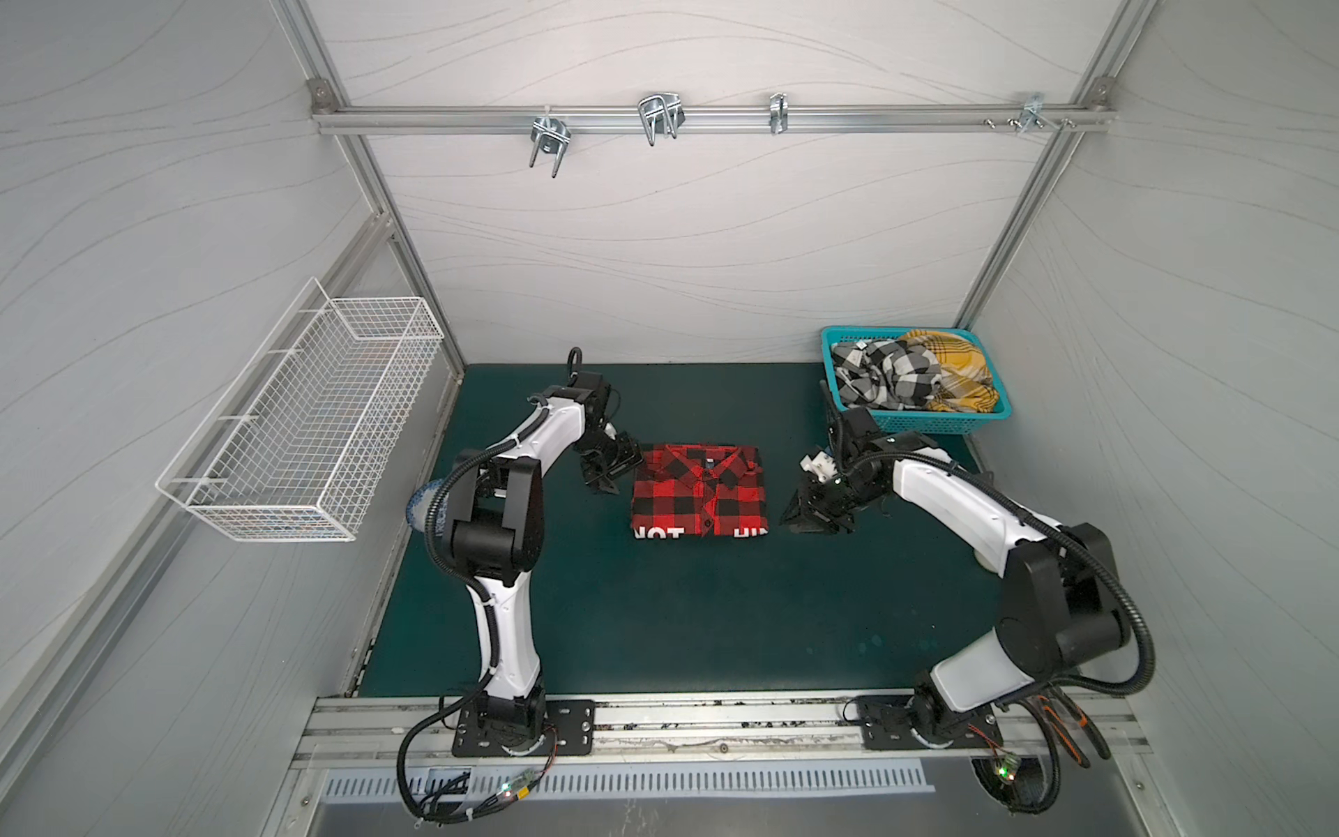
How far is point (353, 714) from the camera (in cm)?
77.6
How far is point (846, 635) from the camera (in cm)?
84.0
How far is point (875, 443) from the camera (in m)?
0.664
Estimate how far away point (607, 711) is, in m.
0.779
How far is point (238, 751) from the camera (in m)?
0.636
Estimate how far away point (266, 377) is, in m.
0.664
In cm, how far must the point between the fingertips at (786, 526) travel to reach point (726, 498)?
14.3
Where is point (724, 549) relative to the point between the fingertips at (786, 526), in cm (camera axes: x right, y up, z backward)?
-9.7, -6.4, -8.9
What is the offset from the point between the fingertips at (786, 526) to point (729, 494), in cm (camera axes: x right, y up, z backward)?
-8.3, 3.2, -12.3
